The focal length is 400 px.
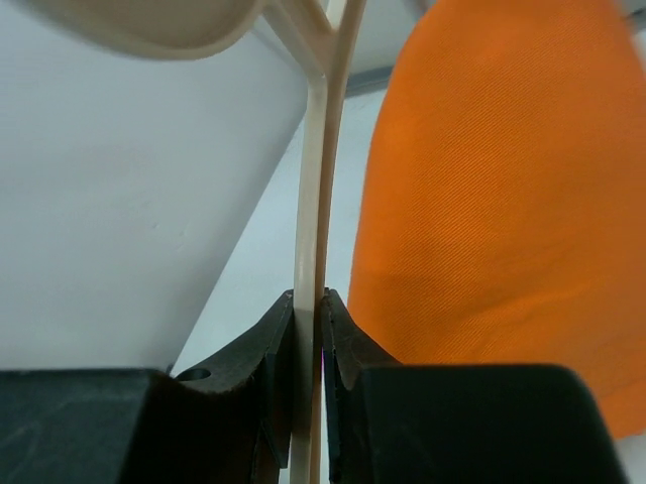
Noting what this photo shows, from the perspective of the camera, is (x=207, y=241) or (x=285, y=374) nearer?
(x=285, y=374)

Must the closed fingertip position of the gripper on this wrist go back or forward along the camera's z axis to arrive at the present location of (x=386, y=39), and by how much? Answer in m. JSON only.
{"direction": "forward", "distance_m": 0.554}

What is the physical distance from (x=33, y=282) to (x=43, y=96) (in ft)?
1.036

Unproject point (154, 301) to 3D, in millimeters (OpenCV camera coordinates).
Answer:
(-353, 119, 824)

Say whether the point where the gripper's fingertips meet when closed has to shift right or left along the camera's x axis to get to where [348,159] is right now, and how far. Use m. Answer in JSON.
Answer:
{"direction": "right", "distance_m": 0.048}

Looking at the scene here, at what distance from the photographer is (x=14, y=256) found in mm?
663

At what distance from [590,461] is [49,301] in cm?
85.4

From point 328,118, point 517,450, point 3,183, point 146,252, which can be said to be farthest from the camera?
point 146,252

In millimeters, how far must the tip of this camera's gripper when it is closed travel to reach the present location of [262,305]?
560

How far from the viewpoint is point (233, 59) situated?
0.818 m

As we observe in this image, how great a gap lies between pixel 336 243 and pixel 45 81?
542mm

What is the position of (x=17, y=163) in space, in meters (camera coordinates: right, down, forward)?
(-0.500, -0.132, 0.641)

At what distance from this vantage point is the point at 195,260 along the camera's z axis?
85.9 centimetres

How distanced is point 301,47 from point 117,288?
0.779m

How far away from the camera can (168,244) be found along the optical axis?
2.676ft

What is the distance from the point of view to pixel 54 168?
67.2 cm

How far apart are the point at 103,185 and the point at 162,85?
217 millimetres

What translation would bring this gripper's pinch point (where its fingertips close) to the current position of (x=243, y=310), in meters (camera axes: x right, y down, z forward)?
(-0.143, 0.100, 0.578)

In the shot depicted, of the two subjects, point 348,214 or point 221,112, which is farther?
point 221,112

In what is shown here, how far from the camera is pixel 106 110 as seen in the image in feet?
2.300

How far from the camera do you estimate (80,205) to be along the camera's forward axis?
2.317ft

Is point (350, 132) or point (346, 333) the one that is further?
point (350, 132)

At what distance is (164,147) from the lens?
0.773 m

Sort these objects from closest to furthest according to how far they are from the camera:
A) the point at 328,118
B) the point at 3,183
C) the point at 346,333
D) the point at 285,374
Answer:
1. the point at 285,374
2. the point at 346,333
3. the point at 328,118
4. the point at 3,183

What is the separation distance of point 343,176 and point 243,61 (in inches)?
14.04

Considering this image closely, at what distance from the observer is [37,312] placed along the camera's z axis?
70.0cm

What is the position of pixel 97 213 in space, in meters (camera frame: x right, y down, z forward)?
(-0.417, -0.058, 0.726)
